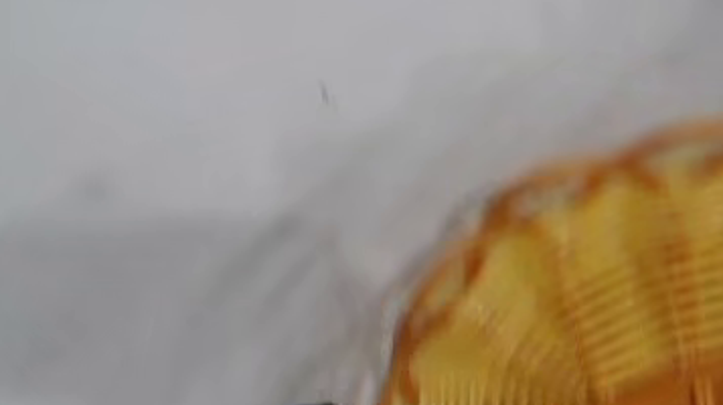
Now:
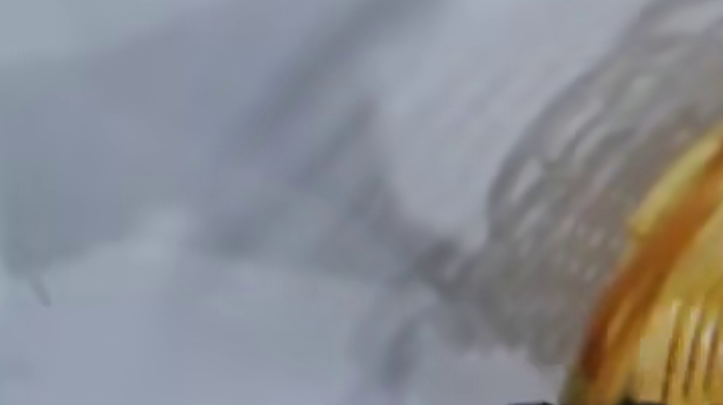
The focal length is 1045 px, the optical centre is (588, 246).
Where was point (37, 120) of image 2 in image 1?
[128, 338]
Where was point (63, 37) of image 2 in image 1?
[152, 287]
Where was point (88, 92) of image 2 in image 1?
[162, 320]
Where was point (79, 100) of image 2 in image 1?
[156, 326]
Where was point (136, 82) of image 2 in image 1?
[193, 314]
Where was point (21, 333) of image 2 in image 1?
out of view
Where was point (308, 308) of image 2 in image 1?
out of view
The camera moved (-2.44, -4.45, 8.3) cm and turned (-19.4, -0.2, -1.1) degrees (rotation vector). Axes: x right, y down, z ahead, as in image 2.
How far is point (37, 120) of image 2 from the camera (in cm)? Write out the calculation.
Same point in image 1: (128, 338)
Lens distortion: small
Corrected for the turn = (128, 338) rotated by (19.4, 0.2, 1.1) degrees = (121, -31)
Shift in y = -31 - 120 = -151 px
Pixels from centre = -31 - 246 = -277 px
Depth = (focal length * move down - pixels from centre * move ahead) / shift = (1045 * (-4.45) - (-277) * 8.3) / (-151) = (-4650.25 - (-2299.1)) / (-151) = -2351.15 / (-151) = 15.6 cm
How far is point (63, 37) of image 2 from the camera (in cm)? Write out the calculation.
Same point in image 1: (152, 287)
Lens distortion: small
Corrected for the turn = (152, 287) rotated by (19.4, 0.2, 1.1) degrees = (139, -85)
Shift in y = -85 - 37 = -122 px
Pixels from centre = -85 - 246 = -331 px
Depth = (focal length * move down - pixels from centre * move ahead) / shift = (1045 * (-4.45) - (-331) * 8.3) / (-122) = (-4650.25 - (-2747.3)) / (-122) = -1902.95 / (-122) = 15.6 cm
